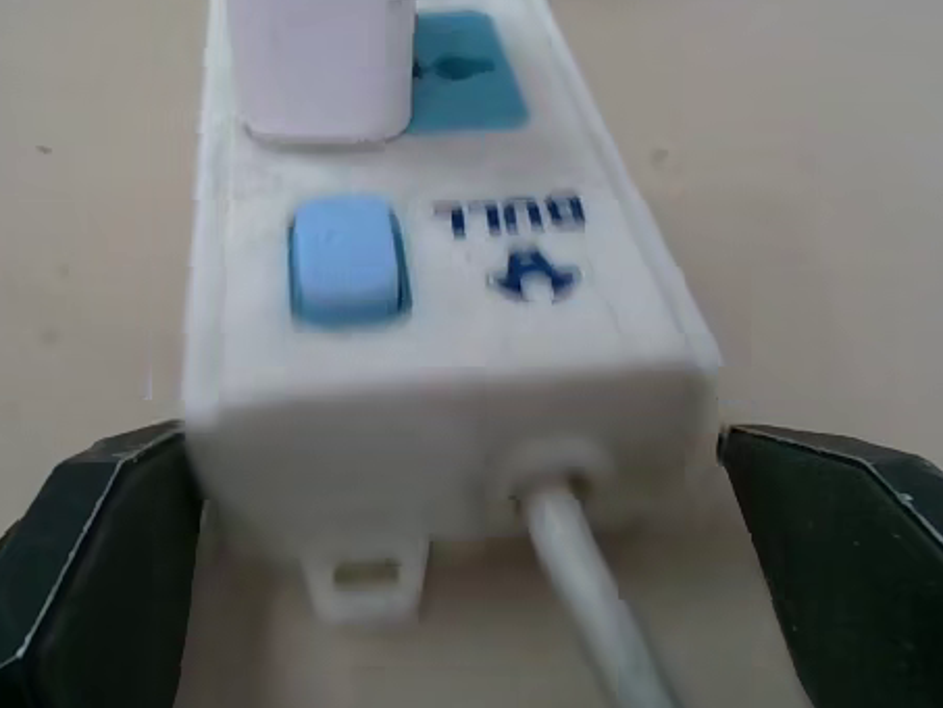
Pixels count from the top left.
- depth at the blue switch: 0.09 metres.
